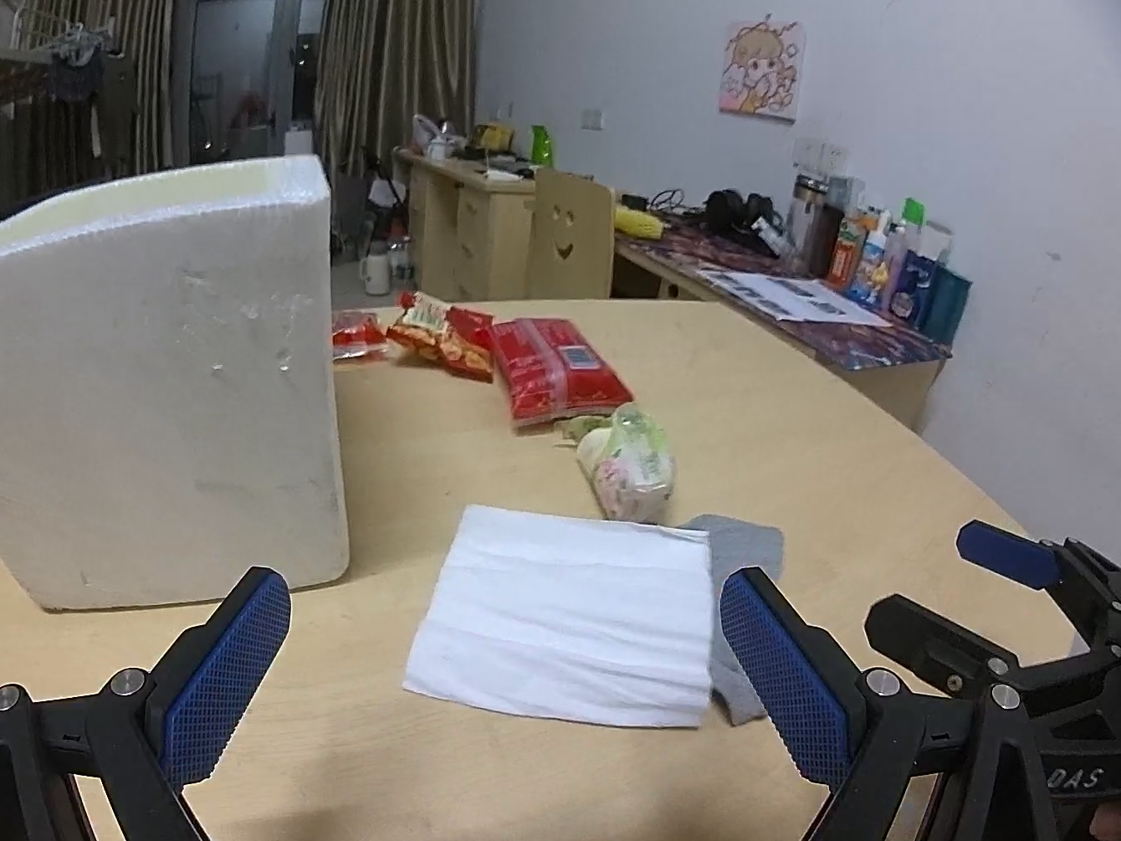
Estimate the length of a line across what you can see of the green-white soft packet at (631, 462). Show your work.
True span ≈ 4.4 cm
Opposite edges: (591, 482), (666, 445)
Span in pixels = √((666 − 591)² + (482 − 445)²) = 84 px
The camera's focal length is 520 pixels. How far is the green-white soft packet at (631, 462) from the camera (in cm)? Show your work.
Distance from the camera = focal length × true span / span in pixels = 520 × 4.4 / 84 = 27.2 cm
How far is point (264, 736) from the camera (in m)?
0.146
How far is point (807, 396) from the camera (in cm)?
43.0
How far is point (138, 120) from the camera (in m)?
2.265
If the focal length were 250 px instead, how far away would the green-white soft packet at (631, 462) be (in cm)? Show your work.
Distance from the camera = focal length × true span / span in pixels = 250 × 4.4 / 84 = 13.1 cm
